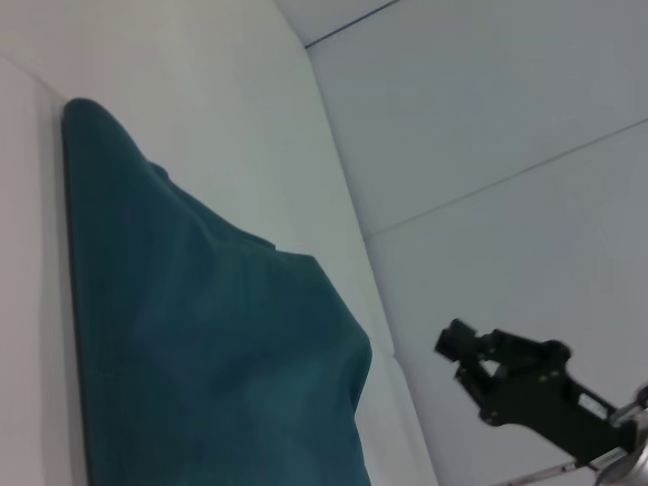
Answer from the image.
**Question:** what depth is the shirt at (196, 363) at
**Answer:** around 34.0 cm

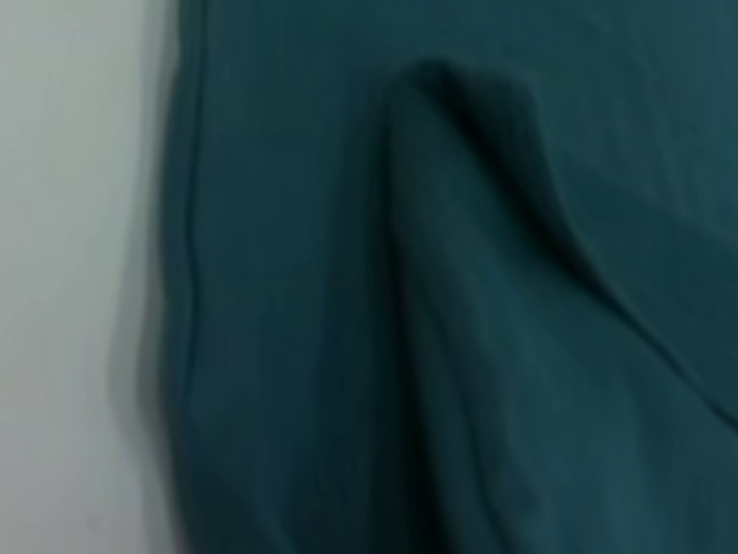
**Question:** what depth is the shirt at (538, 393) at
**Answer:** around 28.7 cm

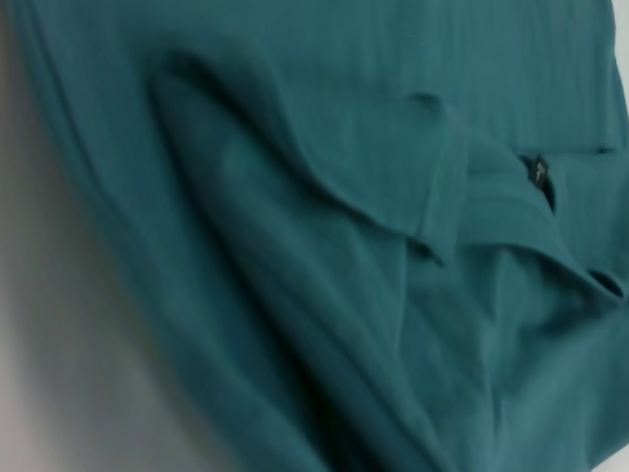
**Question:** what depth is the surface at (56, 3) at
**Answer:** around 19.9 cm

